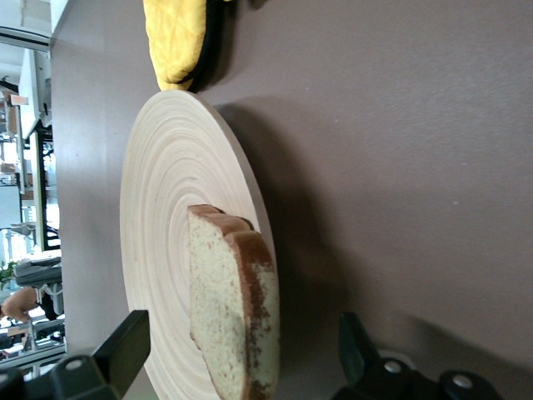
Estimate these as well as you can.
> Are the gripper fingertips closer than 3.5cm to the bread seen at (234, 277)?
yes
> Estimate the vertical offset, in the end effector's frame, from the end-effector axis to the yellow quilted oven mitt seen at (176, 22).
up: 19.4cm
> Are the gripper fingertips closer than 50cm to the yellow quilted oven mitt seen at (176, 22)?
yes
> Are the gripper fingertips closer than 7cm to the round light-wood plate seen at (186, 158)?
no
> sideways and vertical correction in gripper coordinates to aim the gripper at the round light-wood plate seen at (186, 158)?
left: 6.3cm and up: 8.3cm
